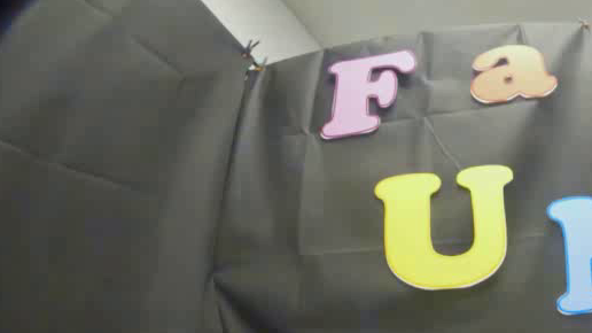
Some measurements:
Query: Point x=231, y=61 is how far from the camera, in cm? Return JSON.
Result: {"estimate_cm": 150.5}
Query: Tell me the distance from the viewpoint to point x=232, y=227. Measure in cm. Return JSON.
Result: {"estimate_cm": 118.1}
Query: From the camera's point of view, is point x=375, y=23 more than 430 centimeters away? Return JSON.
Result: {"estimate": false}
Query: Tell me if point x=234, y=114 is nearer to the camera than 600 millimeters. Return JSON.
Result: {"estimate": false}
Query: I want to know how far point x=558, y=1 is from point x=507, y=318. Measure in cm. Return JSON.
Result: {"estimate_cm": 250.5}
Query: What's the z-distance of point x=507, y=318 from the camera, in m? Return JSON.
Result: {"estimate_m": 0.663}
